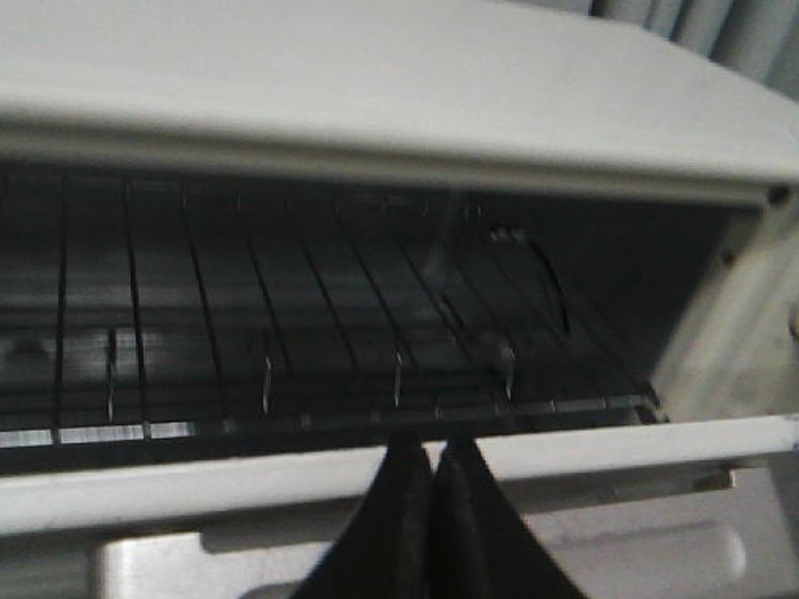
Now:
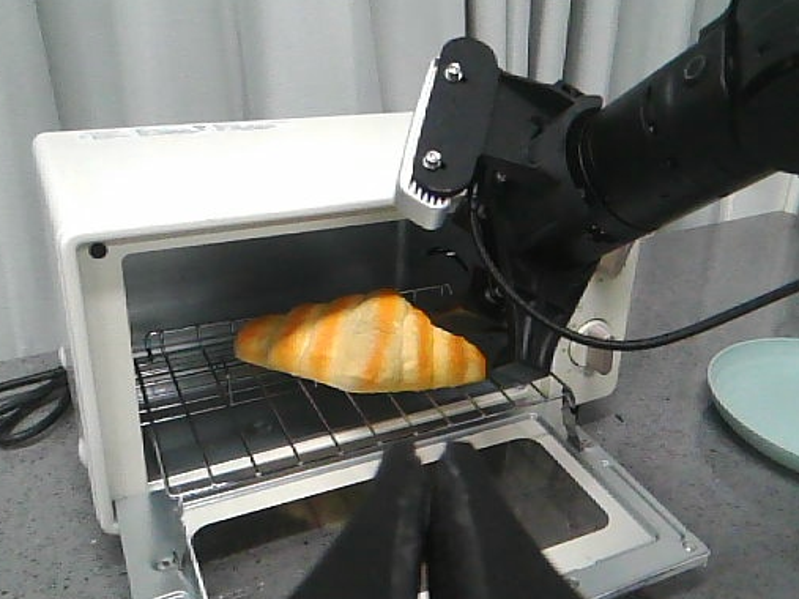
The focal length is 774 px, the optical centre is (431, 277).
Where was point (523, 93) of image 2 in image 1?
moved
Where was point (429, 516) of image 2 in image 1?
on the gripper
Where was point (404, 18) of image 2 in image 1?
out of view
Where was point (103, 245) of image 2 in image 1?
out of view
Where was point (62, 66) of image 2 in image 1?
out of view
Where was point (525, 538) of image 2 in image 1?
on the gripper
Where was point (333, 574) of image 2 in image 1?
on the gripper
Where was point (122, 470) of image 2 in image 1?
out of view
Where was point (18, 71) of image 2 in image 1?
out of view
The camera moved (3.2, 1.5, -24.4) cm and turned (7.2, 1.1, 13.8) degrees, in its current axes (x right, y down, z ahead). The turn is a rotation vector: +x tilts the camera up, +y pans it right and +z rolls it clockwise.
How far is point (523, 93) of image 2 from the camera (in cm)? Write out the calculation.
Match in image 1: it moved, so can't triangulate
Depth by eye ≈ 32.0 cm
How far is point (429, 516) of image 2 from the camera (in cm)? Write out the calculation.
Match in image 1: it moves with the camera, so can't triangulate
Depth by eye ≈ 9.2 cm
